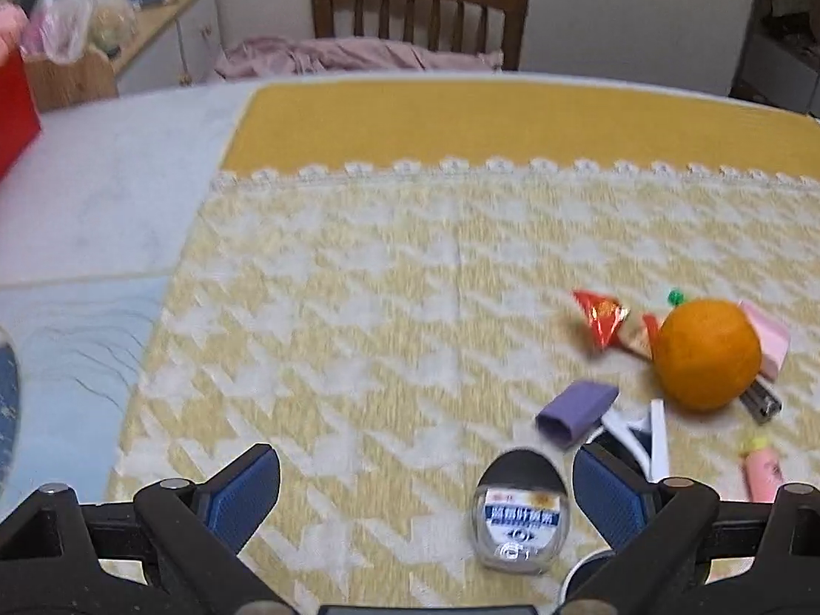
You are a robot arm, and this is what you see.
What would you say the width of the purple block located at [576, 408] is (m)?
0.022 meters
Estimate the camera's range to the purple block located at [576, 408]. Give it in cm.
23.5 centimeters
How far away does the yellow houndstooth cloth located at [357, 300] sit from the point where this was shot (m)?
0.301 meters
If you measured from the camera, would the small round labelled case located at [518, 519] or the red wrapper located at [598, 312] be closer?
the small round labelled case
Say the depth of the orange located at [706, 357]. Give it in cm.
22.5 centimeters
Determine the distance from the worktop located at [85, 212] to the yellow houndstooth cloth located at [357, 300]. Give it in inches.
9.7 inches
